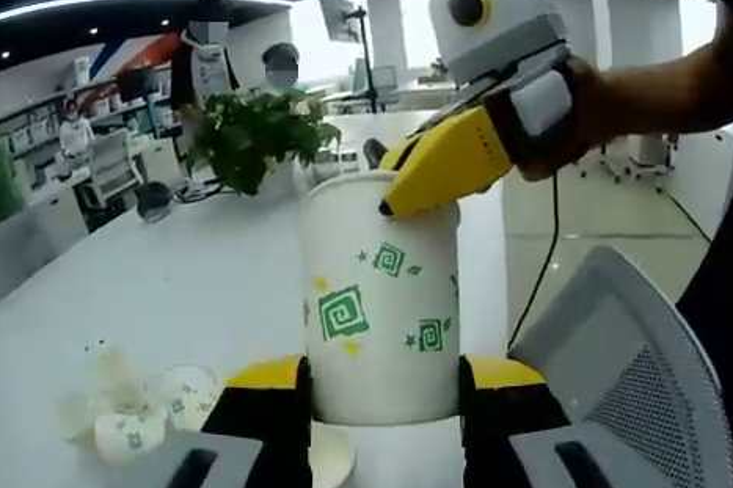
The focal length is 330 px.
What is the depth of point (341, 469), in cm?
17.0
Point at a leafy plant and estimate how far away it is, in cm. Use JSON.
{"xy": [253, 131], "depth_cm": 71.2}
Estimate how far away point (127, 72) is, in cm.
286.5
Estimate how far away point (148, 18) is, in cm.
397.3
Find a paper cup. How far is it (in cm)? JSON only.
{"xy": [382, 328], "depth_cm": 9.3}
